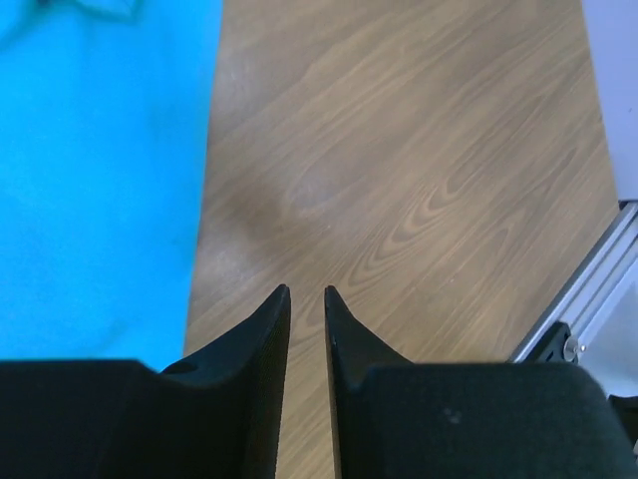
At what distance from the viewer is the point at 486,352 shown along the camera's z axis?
1.179 ft

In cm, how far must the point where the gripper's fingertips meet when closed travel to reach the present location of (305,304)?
10.0

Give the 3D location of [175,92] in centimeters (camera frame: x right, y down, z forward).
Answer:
(-7.0, -7.3, 18.7)

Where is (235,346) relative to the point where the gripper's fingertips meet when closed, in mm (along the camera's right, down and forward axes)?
(-13, 4, -63)

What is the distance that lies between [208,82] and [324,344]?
0.171 metres

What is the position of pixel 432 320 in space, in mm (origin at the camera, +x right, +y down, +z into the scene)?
(89, 61, 313)

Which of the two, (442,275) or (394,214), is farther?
(442,275)

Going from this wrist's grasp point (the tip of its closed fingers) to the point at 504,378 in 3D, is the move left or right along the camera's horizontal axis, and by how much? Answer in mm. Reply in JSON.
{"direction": "right", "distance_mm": 22}

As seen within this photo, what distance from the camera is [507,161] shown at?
13.33 inches

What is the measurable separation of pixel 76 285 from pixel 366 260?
0.170m

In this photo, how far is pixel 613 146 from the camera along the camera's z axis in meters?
0.452

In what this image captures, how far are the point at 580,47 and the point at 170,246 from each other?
1.389 feet

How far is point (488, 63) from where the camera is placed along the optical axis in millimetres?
310

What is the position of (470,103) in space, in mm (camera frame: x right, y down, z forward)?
(116, -110, 304)

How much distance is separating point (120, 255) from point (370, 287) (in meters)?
0.160

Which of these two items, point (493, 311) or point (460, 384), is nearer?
point (460, 384)

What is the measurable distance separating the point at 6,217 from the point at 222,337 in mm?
130

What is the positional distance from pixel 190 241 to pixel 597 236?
1.514 feet

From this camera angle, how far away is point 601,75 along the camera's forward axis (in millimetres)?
409

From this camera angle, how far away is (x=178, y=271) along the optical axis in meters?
0.198

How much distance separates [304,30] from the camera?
0.223 m

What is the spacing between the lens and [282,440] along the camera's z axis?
0.824ft

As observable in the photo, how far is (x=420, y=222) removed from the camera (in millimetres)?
291

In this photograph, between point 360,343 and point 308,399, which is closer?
point 360,343

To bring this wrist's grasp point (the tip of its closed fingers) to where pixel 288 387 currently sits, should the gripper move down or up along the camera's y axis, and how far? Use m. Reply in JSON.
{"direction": "down", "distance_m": 0.073}

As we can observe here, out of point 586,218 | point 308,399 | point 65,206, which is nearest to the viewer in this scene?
point 65,206

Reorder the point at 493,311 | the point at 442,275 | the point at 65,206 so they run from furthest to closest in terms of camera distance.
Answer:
the point at 493,311, the point at 442,275, the point at 65,206
